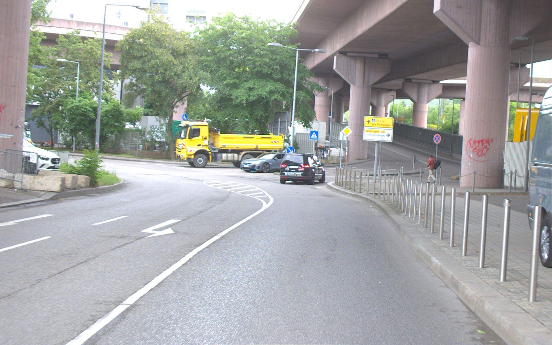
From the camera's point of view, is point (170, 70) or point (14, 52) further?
point (170, 70)

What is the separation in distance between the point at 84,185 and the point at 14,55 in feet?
17.6

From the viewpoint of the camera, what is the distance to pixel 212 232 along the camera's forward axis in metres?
19.2

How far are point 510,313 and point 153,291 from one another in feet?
13.0

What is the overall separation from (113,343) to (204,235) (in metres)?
10.7

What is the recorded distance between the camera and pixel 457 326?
889cm

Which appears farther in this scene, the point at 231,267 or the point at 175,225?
the point at 175,225

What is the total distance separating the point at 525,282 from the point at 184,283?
388 cm

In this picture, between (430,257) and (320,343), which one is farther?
(430,257)

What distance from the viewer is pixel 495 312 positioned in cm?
903

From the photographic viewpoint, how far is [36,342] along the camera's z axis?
7.74 meters

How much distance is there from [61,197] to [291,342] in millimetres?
22118

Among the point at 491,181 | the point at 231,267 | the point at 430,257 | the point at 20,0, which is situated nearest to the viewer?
the point at 231,267

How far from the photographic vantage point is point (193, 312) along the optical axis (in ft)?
31.0

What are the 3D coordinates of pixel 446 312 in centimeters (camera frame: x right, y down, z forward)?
(171, 141, 980)

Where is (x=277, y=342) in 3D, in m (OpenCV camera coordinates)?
(0.02, 1.40, 7.98)

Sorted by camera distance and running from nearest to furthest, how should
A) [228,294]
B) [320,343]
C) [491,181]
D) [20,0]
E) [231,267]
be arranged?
[320,343], [228,294], [231,267], [20,0], [491,181]

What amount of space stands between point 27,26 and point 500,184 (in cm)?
2340

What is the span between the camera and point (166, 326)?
28.3ft

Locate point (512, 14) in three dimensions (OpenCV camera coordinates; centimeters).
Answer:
(1123, -722, 4640)

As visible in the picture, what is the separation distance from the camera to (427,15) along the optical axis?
62.3m

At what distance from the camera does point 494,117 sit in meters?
46.5

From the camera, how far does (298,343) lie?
7.95 metres
